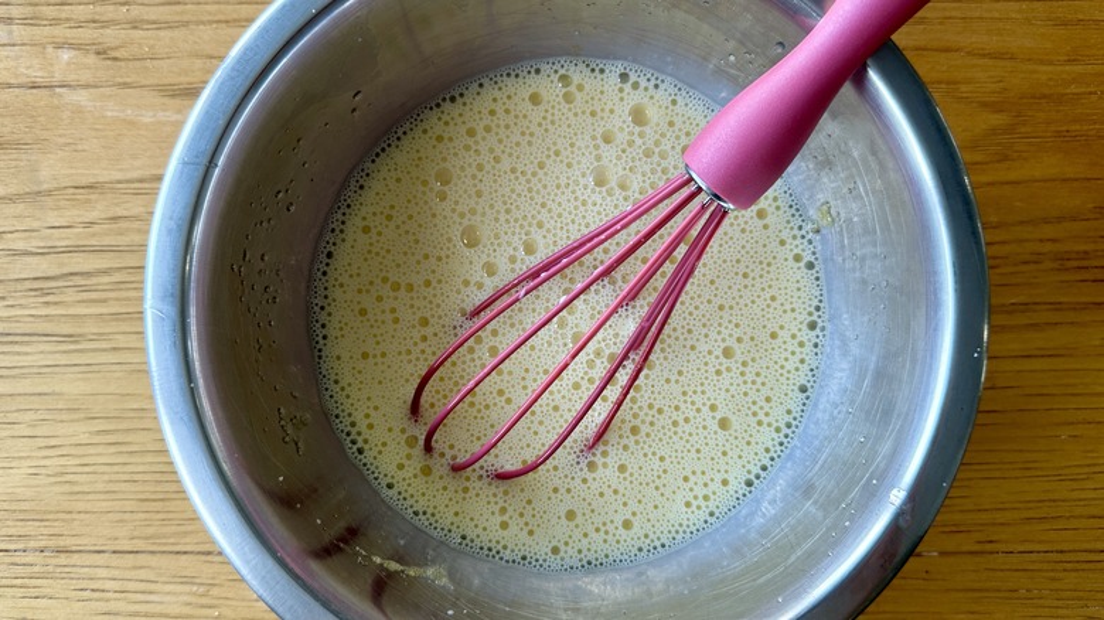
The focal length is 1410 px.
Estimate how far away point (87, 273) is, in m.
0.373
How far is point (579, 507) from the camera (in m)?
0.375
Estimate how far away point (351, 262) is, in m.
0.380
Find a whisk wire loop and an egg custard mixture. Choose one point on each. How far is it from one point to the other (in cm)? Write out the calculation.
Whisk wire loop: pixel (626, 297), depth ≈ 34.5 cm
Egg custard mixture: pixel (506, 224), depth ≈ 38.1 cm
Offset across the image ≈ 3.7 cm
Depth offset = 38.1 - 34.5 = 3.6 cm
Straight-line distance = √(offset across the image² + depth offset²) = √(3.7² + 3.6²) = 5.2 cm
